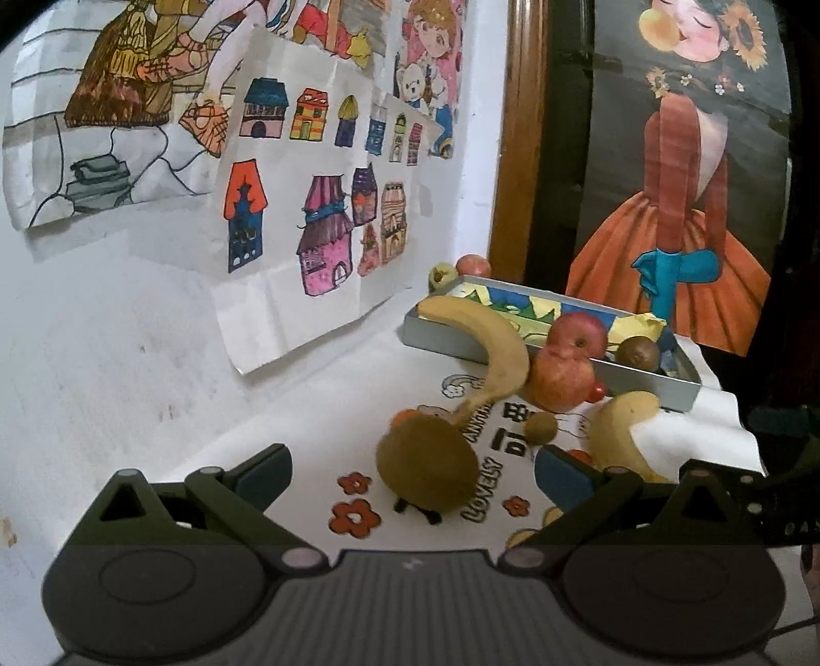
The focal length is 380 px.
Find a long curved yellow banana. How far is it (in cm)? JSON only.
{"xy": [508, 371], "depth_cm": 32.5}
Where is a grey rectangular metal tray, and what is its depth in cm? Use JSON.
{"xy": [676, 394], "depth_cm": 33.4}
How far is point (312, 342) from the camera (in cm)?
36.0
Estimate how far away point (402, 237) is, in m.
0.483
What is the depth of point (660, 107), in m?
0.623
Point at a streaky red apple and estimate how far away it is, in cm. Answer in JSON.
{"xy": [579, 329], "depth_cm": 37.1}
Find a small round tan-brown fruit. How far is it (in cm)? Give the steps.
Location: (425, 461)
Opposite edges: (392, 427), (467, 502)
Apparent size = sqrt((467 - 392)**2 + (502 - 427)**2) = 106 px
Physical size ~ 6.5 cm
Depth = focal length * physical size / apparent size = 380 * 6.5 / 106 = 23.3 cm
